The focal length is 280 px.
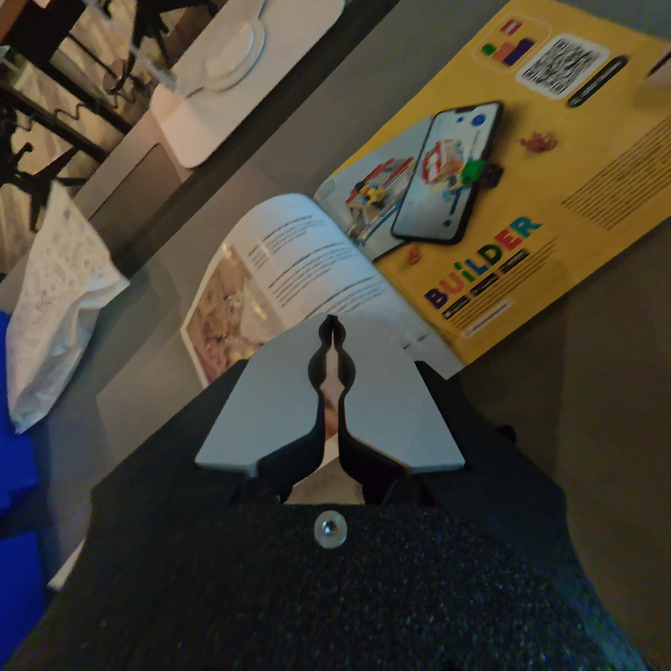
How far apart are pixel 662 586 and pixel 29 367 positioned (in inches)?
19.29

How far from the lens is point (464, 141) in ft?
0.632

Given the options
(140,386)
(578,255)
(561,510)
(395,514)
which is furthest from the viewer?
(140,386)

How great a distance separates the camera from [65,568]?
244 millimetres

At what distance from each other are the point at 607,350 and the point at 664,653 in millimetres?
133

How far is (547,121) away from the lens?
17.6 cm

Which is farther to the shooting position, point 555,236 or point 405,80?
point 405,80

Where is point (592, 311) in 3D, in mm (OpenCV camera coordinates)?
(140, -13, 153)

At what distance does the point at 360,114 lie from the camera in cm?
23.5

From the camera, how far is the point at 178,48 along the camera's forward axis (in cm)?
166.0

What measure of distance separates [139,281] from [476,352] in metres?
0.336

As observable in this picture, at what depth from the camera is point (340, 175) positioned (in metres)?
0.226

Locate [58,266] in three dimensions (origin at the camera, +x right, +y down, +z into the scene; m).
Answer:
(-0.317, -0.079, 0.322)

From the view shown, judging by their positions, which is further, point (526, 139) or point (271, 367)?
point (526, 139)

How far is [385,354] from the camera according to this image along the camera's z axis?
0.099m

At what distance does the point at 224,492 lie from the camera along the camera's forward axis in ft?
0.190

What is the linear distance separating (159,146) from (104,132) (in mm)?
2238

